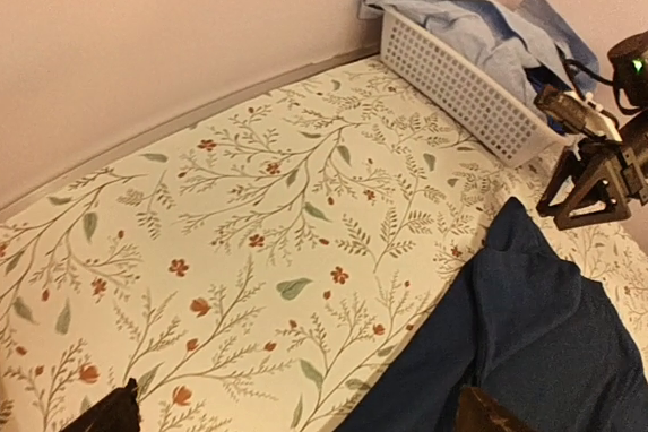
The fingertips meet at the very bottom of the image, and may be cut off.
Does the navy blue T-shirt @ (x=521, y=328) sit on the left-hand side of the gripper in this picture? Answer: No
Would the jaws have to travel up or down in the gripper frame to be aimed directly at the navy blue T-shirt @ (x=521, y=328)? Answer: Down
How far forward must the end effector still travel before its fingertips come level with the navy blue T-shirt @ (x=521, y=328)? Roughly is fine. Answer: 20 centimeters
